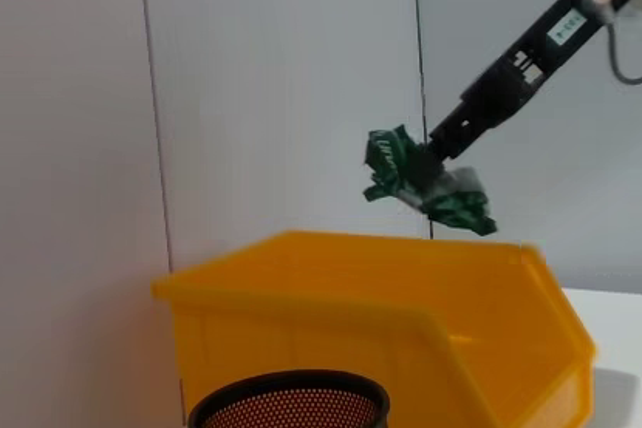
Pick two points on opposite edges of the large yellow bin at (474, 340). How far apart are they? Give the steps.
True span ≈ 23.3 cm
Edges: (178, 361), (589, 386)
Apparent span = √((589 - 178)² + (386 - 361)²) = 412 px
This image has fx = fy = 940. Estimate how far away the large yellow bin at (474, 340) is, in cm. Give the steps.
Distance from the camera = focal length × true span / apparent span = 940 × 23.3 / 412 = 53.2 cm
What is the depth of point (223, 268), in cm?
58.5
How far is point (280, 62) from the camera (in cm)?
73.6
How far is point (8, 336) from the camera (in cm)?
51.1
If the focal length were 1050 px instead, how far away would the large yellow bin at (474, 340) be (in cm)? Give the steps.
Distance from the camera = focal length × true span / apparent span = 1050 × 23.3 / 412 = 59.4 cm
